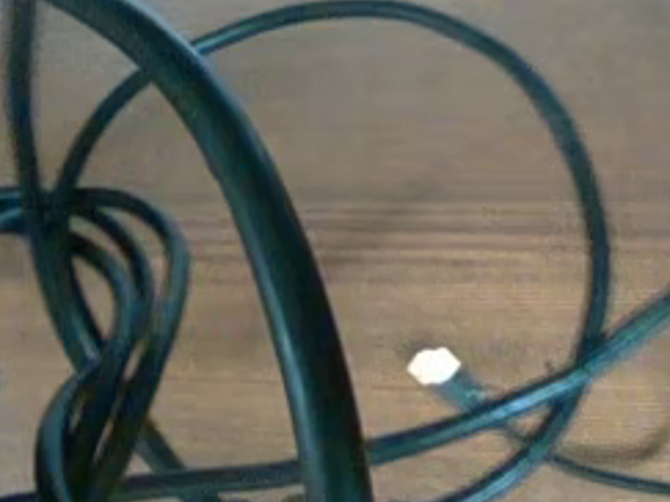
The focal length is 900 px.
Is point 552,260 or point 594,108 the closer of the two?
point 552,260

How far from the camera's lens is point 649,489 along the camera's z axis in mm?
387

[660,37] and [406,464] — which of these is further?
[660,37]

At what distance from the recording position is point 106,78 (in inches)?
24.09

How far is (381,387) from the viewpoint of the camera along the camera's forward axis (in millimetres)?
448

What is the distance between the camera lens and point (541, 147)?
1.578 feet

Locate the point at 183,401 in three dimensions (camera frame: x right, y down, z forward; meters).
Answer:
(-0.080, 0.079, 0.480)

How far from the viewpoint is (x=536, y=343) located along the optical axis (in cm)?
43.3

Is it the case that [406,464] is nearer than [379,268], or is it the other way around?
[406,464]

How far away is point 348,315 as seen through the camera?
47.2 centimetres

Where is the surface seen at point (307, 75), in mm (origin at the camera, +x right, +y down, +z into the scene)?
(-17, -109, 556)

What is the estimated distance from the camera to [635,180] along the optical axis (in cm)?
45.5

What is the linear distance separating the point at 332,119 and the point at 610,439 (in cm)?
24.5

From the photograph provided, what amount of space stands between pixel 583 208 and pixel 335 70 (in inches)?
7.20

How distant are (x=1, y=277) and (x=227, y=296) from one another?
15.8 cm

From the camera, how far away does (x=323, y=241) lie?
0.498 meters

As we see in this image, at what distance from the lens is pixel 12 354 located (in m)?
0.530

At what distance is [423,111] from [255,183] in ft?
1.424

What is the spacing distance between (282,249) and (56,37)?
24.09 inches

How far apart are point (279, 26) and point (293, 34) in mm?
13

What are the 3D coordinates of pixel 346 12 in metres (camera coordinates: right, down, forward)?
(0.008, -0.153, 0.570)
